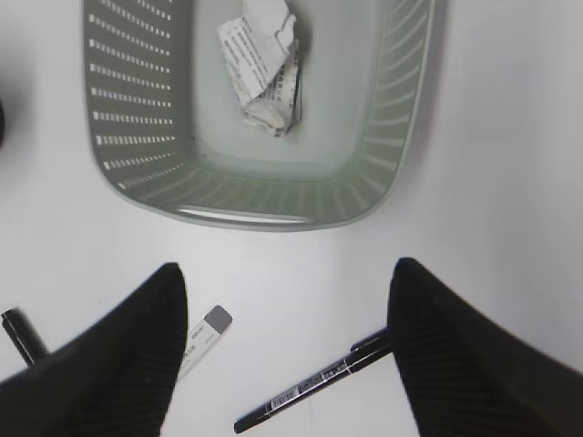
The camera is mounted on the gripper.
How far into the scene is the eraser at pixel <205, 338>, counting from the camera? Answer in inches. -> around 11.9 inches
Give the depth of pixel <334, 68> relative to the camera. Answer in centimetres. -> around 28.5 centimetres
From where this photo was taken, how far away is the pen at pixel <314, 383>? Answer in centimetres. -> around 30.5 centimetres
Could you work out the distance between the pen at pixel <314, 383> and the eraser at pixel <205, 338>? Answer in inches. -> around 3.2 inches
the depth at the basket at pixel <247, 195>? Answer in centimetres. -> around 25.8 centimetres
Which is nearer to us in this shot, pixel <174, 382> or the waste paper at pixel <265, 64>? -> pixel <174, 382>
